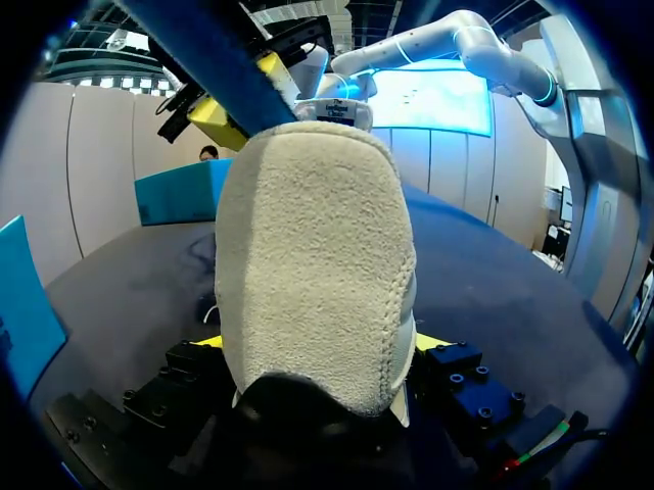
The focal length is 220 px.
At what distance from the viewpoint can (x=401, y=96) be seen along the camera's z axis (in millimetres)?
1352

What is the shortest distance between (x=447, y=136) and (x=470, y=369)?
7.692 feet

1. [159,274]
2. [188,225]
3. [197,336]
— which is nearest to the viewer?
[197,336]

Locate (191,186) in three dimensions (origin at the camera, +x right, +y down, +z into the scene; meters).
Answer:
(-0.311, -0.149, 0.420)

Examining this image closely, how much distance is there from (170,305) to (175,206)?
390 mm

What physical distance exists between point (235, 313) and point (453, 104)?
186.1cm

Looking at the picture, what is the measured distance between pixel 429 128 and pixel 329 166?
5.861ft

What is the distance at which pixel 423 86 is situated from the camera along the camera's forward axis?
1.201 metres

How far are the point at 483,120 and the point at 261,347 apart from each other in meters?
1.871

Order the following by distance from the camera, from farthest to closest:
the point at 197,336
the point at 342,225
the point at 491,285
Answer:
the point at 491,285 → the point at 197,336 → the point at 342,225

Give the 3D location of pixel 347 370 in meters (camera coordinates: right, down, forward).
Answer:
(0.007, 0.034, 0.054)

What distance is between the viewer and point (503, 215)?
183.1 centimetres

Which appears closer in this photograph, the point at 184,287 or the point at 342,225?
the point at 342,225

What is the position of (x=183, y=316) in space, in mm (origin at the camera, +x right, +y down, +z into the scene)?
(-127, 60, 157)

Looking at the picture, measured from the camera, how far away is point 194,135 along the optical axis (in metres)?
1.963

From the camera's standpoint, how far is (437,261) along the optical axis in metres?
0.247

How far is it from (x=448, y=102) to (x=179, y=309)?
1.886 meters

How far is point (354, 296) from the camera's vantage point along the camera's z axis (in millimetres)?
56

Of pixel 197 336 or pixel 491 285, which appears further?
pixel 491 285

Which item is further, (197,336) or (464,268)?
(464,268)

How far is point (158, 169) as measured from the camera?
5.406ft

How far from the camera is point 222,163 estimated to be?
447 millimetres

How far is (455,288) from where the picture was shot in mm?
192
